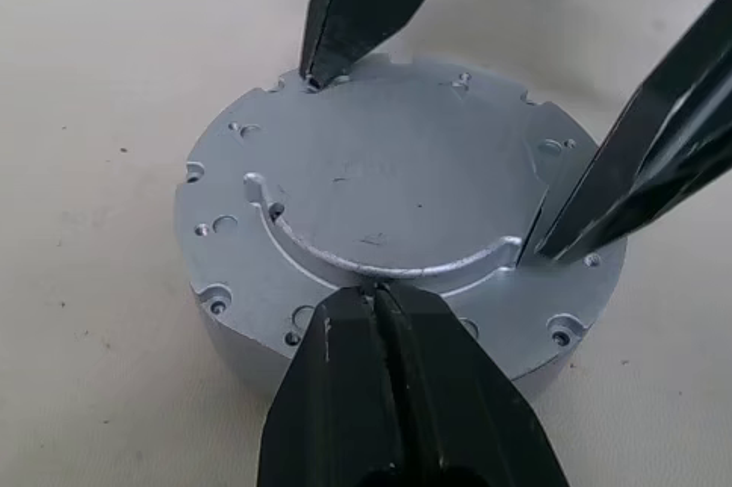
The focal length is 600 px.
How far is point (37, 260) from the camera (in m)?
0.141
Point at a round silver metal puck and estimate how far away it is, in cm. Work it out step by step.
Position in the image: (410, 173)
Endpoints: (176, 231), (537, 211)
Span in pixels = √((537 - 176)² + (231 - 211)²) = 362 px
Real span ≈ 6.9 cm
Distance = focal length · real span / span in pixels = 600 · 6.9 / 362 = 11.4 cm
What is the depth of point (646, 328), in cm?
13.0
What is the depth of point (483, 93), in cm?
13.5
